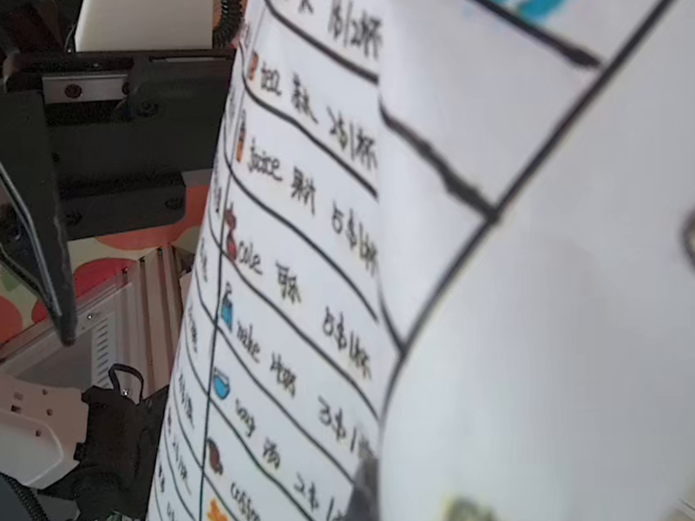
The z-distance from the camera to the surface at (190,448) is 0.17 meters.
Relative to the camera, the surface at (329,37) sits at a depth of 0.09 meters.
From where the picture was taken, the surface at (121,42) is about 0.20 meters away.
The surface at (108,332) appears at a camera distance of 0.83 meters.
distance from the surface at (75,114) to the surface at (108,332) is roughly 0.68 meters
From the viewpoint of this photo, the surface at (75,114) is 0.20 meters away.
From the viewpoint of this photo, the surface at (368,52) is 0.08 meters away.
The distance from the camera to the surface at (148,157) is 0.22 meters.
